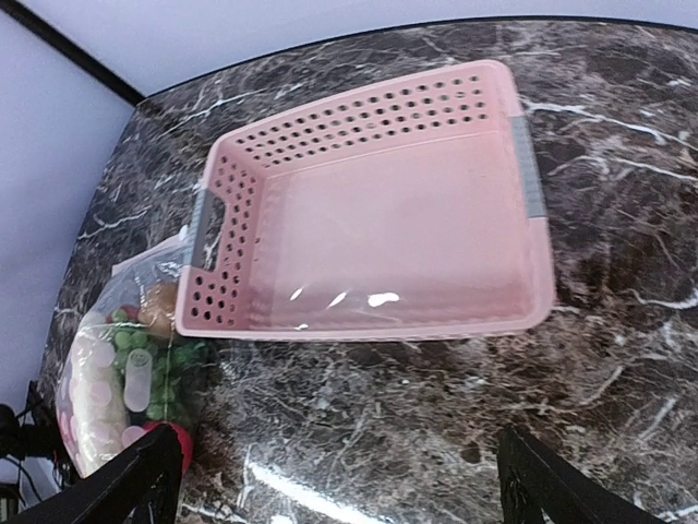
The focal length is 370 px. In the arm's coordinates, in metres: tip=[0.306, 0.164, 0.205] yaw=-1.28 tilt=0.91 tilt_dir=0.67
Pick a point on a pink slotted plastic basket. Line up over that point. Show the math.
Pink slotted plastic basket: pixel (384, 207)
Going straight down, the gripper lands at: (454, 418)
Error right in the image ≈ -0.048 m
Error up in the image ≈ 0.189 m
Image right, in the arm's axes = (cos(yaw), sin(yaw)) = (cos(-1.28), sin(-1.28)) = (0.287, -0.958)
Image up, in the arm's axes = (-sin(yaw), cos(yaw)) = (0.958, 0.287)
Move = error right · image right + error up · image up = -0.048 · (0.287, -0.958) + 0.189 · (0.958, 0.287) = (0.167, 0.100) m
New position = tip + move = (0.306, 0.164) + (0.167, 0.100) = (0.473, 0.264) m
Distance to move = √(0.167² + 0.100²) = 0.195 m
Lined up before the move (within 0.02 m)? 0.195 ≥ 0.02, so no
